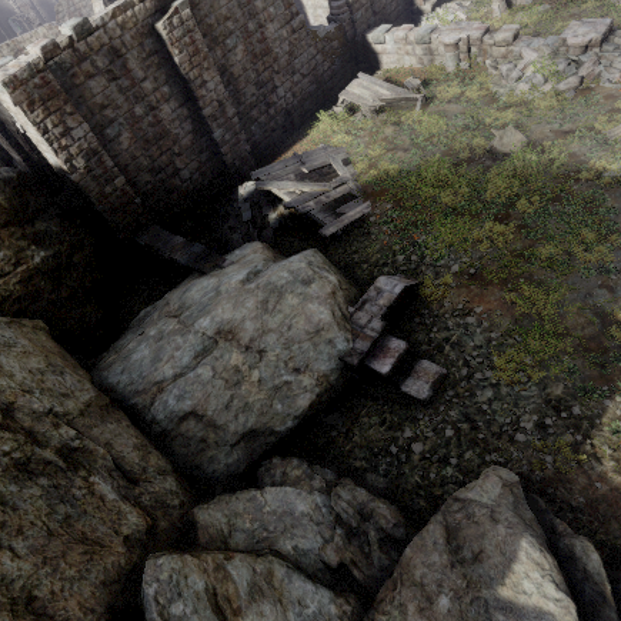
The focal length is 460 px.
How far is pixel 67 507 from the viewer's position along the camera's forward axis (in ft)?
23.2

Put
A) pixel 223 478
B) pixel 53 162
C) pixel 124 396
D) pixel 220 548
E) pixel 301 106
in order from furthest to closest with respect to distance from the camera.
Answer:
pixel 301 106, pixel 53 162, pixel 124 396, pixel 223 478, pixel 220 548

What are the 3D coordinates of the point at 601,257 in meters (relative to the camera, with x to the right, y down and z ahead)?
(6.65, -1.27, 10.66)

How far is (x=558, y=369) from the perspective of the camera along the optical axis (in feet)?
30.8

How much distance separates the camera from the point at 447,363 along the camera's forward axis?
404 inches

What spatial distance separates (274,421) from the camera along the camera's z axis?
10.0 m

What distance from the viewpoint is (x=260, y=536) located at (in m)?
7.83

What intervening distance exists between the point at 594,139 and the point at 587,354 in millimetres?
7444

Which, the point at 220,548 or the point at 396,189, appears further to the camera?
the point at 396,189

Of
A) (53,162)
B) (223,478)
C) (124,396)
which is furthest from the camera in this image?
(53,162)

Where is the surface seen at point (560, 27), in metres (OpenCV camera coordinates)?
(10.14, -11.52, 17.79)

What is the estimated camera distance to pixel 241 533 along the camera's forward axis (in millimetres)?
7905

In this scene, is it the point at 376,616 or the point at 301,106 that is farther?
the point at 301,106

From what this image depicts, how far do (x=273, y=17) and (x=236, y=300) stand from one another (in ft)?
41.2

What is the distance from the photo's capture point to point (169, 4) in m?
13.6

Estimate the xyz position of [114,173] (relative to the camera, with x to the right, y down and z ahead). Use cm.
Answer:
(-637, -449, 1421)

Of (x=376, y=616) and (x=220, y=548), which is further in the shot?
(x=220, y=548)

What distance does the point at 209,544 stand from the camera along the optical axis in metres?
7.69

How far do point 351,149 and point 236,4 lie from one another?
6683 millimetres

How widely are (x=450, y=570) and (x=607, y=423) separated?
4.11 m

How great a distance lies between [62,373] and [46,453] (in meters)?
2.53

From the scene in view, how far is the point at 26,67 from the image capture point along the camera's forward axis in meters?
11.2

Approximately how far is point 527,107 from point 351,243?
314 inches
